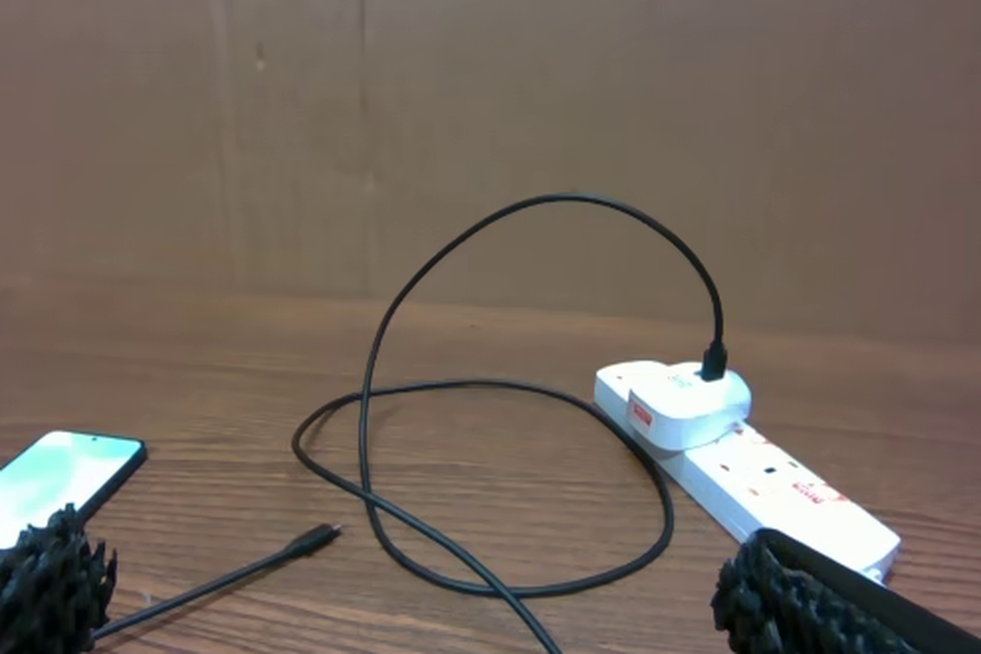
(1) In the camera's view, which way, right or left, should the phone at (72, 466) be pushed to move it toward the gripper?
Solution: right
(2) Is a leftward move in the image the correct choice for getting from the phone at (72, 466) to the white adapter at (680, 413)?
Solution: no
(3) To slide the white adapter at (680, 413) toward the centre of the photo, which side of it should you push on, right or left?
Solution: right
